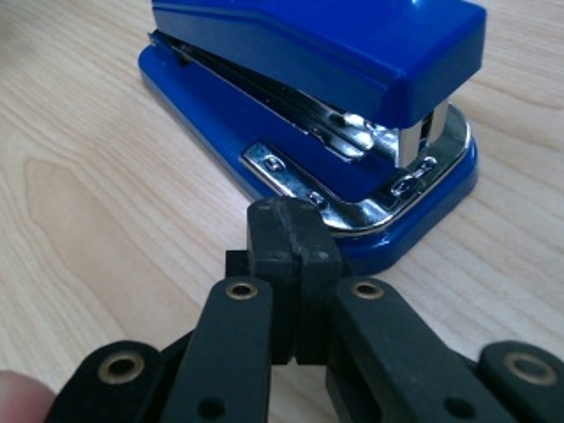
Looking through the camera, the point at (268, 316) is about 6 cm away.
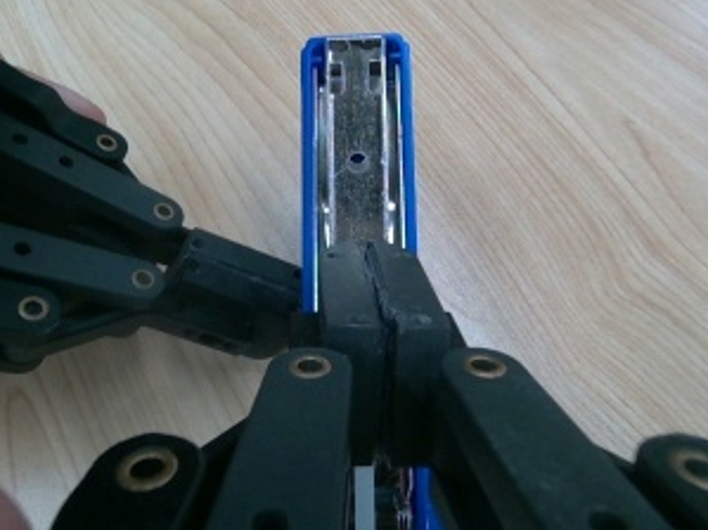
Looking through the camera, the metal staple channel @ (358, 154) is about 10 cm away.
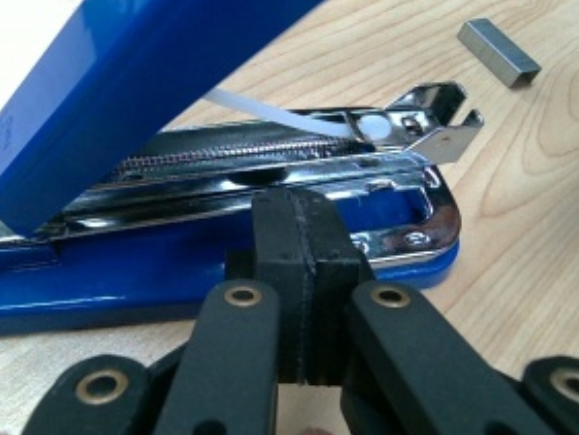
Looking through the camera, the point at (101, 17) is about 7 cm away.
